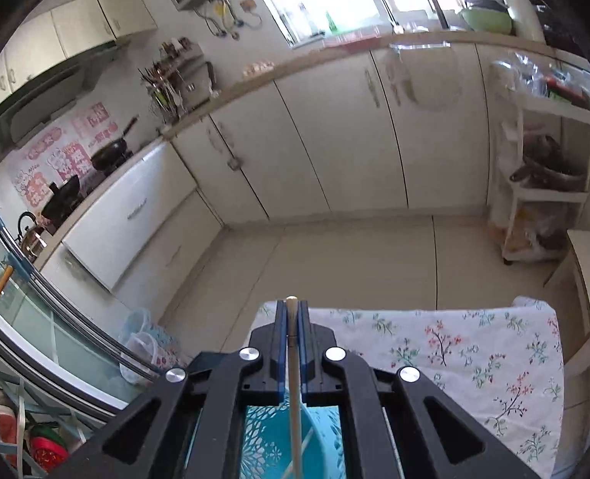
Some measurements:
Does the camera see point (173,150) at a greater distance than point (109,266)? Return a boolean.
true
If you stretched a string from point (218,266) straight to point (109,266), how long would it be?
63.7 cm
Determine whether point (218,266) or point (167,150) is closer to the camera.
point (167,150)
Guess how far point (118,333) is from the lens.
82.0 cm
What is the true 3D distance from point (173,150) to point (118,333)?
99.8 cm
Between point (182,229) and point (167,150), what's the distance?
45.4 cm
